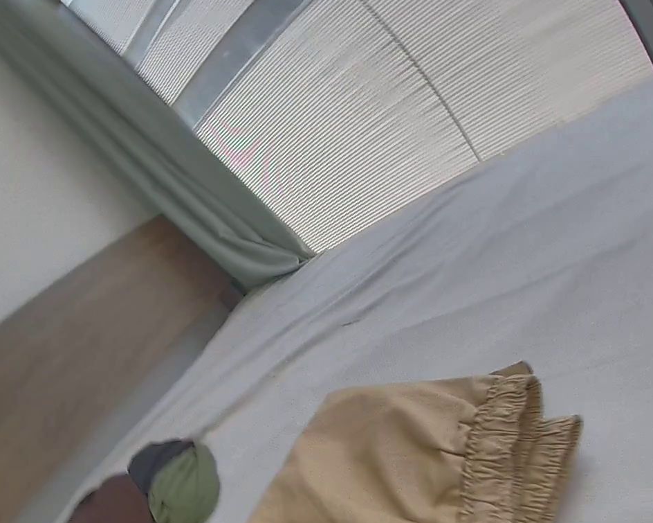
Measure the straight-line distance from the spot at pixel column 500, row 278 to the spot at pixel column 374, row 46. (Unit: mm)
877

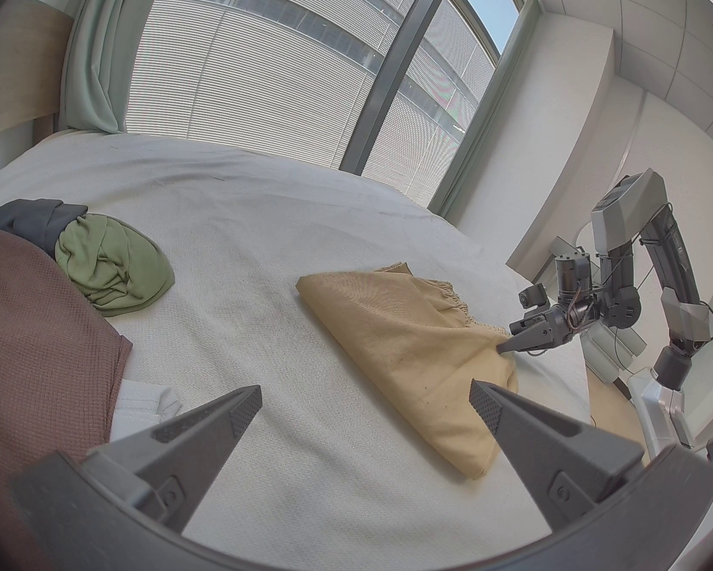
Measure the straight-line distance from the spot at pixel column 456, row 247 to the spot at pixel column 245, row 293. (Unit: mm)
750

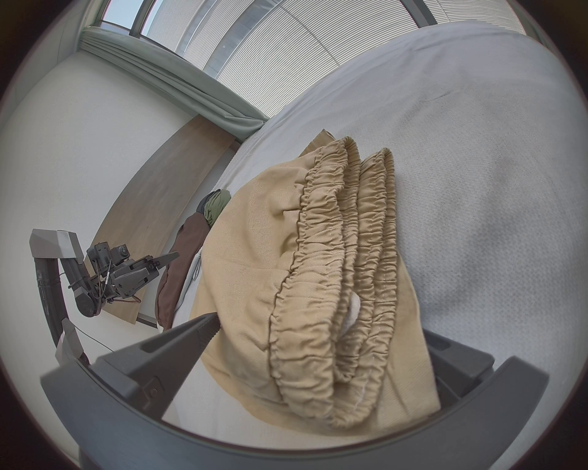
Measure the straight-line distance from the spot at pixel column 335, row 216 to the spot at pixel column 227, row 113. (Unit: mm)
1333

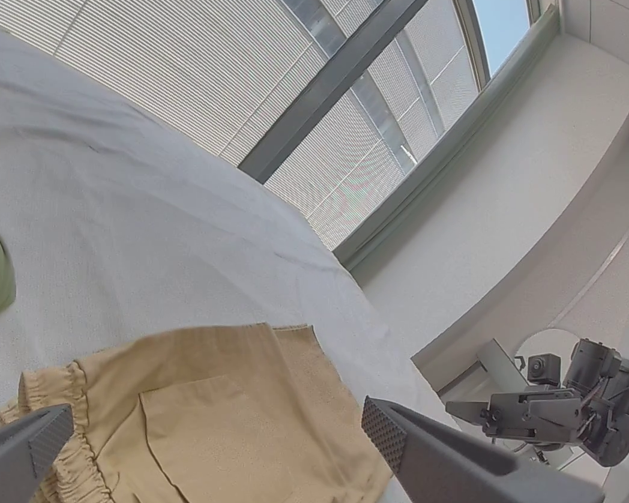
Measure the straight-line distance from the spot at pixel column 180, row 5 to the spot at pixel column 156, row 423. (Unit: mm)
1244

